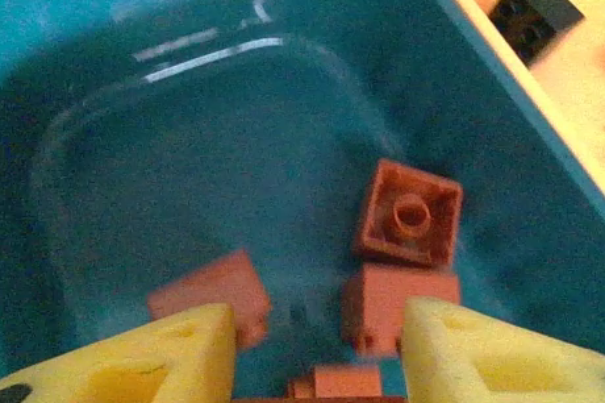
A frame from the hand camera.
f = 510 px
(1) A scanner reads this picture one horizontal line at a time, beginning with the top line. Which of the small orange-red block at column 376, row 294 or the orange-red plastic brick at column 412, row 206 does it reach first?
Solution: the orange-red plastic brick
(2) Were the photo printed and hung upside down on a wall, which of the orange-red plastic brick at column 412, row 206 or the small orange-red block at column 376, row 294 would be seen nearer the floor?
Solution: the orange-red plastic brick
